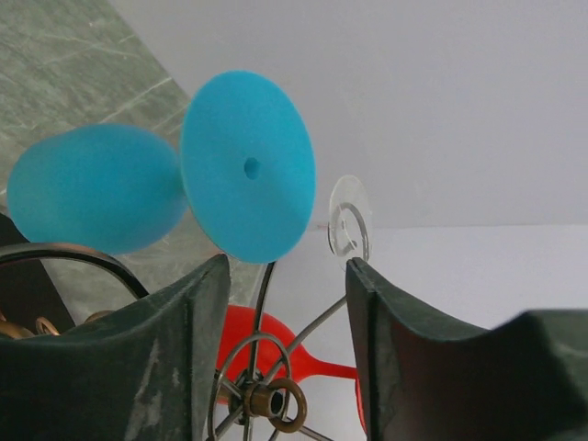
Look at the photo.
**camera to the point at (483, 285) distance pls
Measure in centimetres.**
52.2

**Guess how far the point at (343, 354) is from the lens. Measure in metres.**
0.561

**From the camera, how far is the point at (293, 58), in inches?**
17.3

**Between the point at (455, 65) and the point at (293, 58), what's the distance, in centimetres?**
18.5

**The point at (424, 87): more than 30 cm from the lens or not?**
Yep

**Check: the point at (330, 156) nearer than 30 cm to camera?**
Nope

